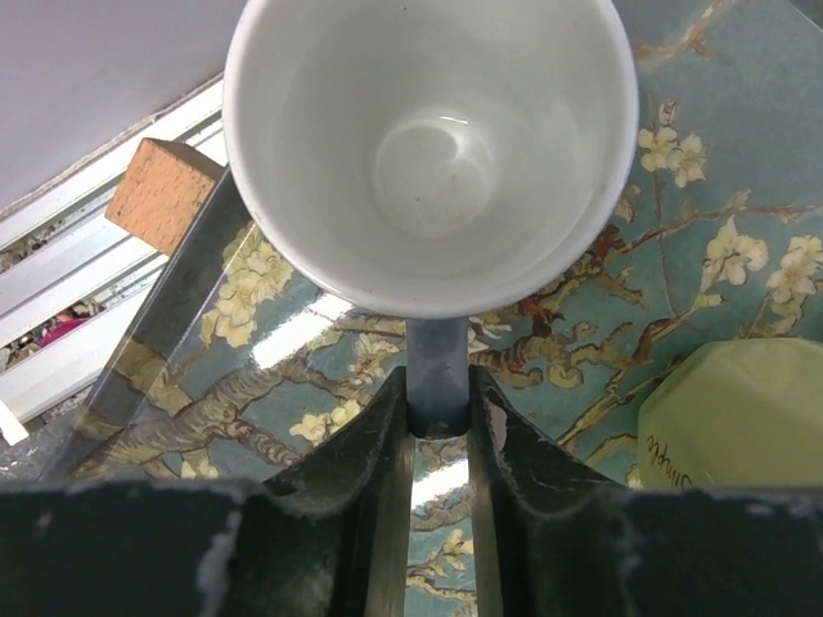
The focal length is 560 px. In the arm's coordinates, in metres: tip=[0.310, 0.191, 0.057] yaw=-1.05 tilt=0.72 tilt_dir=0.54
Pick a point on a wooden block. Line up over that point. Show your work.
Wooden block: at (171, 176)
Going straight down, the gripper lands at: (439, 379)
Offset right in the image: about -0.085 m
Offset up in the image: about 0.055 m
Image right, in the arm's axes = (cos(yaw), sin(yaw)) = (cos(-1.05), sin(-1.05)) = (0.498, -0.867)
Image up, in the arm's axes = (-sin(yaw), cos(yaw)) = (0.867, 0.498)
Move = offset right * image right + offset up * image up = -0.085 * (0.498, -0.867) + 0.055 * (0.867, 0.498) = (0.005, 0.101) m
Target = tip + move = (0.310, 0.191) + (0.005, 0.101) = (0.315, 0.292) m
Distance to move = sqrt(0.005^2 + 0.101^2) = 0.101 m
Lined up to begin with (within 0.02 m)? 0.101 >= 0.02, so no
